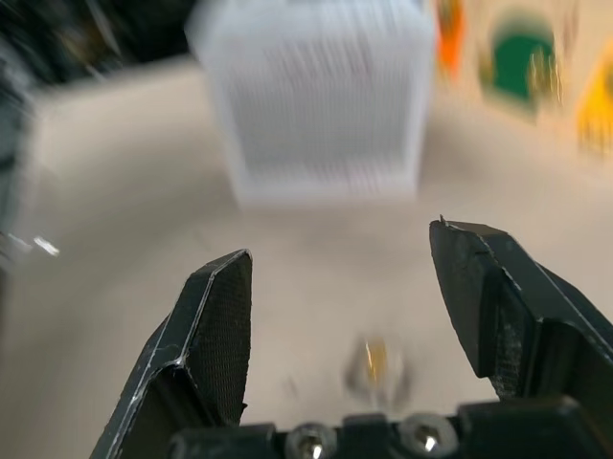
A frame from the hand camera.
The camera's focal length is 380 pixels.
Point 228,310: less than 20 centimeters from camera? (Y/N)

Y

Depth-wise, point 318,58 or point 227,268: which comes first?

It's point 227,268.

Give the depth of point 233,288 relative to the camera.

About 8.6 centimeters.

Taking point 533,275 as the closer one, how much farther is point 329,178?

by 25.4 centimeters

What's the depth to point 317,49?

Roughly 26.0 centimeters.

Distance, point 329,178 to point 227,268?

Approximately 24.3 centimeters.

